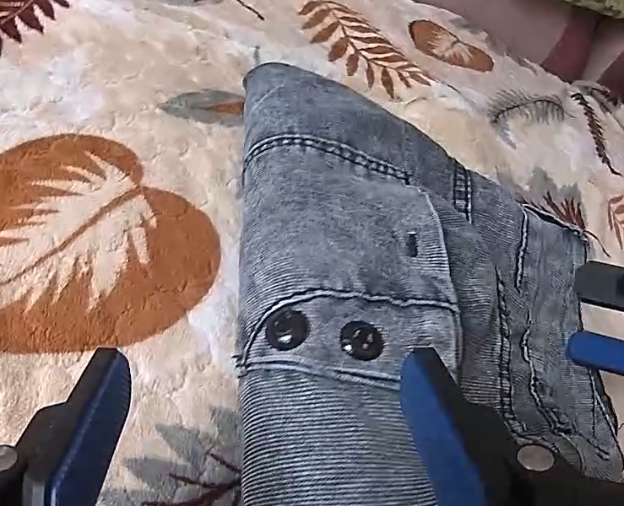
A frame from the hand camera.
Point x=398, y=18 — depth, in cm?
54.7 cm.
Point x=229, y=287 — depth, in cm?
22.0 cm.
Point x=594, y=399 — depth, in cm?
24.5 cm.
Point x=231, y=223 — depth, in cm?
24.5 cm.
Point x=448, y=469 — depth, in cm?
8.9 cm.
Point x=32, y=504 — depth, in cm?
6.5 cm.
